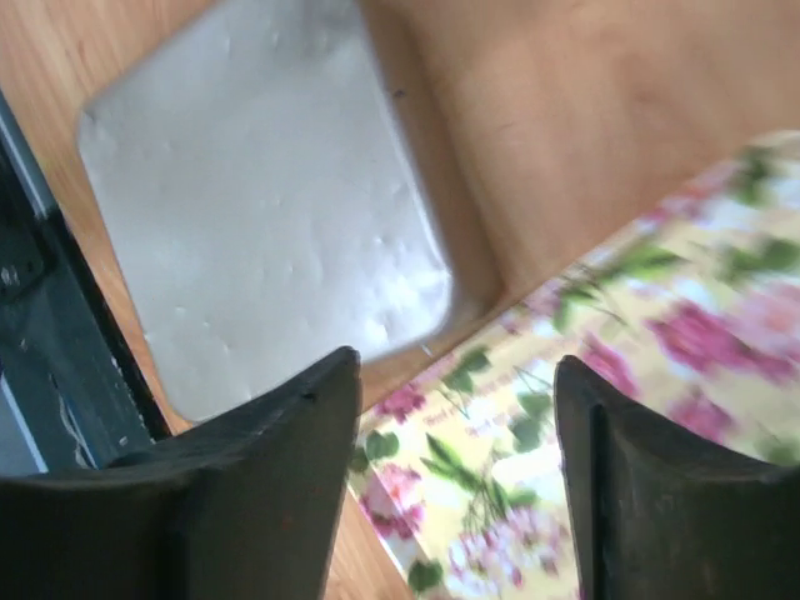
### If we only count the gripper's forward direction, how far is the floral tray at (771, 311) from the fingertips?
6.8 cm

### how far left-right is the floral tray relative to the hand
13.9 cm right

